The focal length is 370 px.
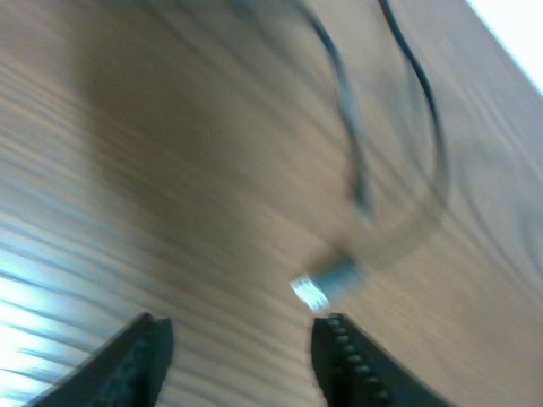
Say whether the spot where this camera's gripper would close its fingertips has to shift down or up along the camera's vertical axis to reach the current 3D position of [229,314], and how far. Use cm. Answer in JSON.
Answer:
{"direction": "down", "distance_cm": 3.2}

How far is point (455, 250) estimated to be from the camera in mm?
308

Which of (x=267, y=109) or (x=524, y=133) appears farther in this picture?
(x=524, y=133)

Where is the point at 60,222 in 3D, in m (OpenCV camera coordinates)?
(-0.100, 0.009, 0.166)

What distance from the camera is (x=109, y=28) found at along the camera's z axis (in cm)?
16.6

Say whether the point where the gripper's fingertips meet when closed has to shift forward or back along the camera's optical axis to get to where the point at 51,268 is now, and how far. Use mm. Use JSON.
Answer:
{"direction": "forward", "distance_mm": 72}

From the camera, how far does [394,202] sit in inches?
10.57

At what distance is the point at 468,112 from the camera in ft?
0.965

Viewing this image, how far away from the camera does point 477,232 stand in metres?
0.319

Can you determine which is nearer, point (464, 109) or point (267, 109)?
point (267, 109)

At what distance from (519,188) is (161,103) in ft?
1.043

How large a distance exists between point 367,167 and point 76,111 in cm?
17.9

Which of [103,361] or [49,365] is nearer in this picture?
[103,361]

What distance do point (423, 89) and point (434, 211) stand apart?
91 millimetres

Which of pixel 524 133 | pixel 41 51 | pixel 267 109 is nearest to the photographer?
pixel 41 51

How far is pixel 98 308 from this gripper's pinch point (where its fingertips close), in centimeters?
11.7

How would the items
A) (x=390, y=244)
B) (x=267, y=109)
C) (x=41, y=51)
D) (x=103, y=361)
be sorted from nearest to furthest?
(x=103, y=361) → (x=41, y=51) → (x=267, y=109) → (x=390, y=244)

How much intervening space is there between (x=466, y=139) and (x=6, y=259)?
1.034ft

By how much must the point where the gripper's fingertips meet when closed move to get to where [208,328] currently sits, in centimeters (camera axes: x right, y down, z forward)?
(-2.8, 3.9, 11.6)

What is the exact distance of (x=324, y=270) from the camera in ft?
0.807

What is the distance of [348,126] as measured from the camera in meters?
0.241

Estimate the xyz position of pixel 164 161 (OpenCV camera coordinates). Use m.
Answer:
(-0.055, -0.022, 0.187)

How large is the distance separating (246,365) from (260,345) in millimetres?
15

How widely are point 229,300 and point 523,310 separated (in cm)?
31.1

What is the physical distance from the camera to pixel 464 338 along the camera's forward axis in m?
0.330

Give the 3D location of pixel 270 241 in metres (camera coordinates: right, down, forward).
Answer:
(-0.001, 0.023, 0.223)

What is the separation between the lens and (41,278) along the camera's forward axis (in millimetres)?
165
